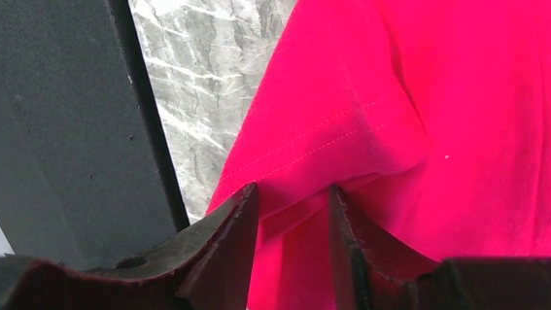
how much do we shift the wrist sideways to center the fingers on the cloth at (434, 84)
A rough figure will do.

Should be 5cm to the right.

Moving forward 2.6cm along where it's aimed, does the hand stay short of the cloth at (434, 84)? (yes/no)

no

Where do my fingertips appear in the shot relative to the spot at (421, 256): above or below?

In the shot, the fingertips are above the spot at (421, 256).

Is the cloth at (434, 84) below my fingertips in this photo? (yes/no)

No.

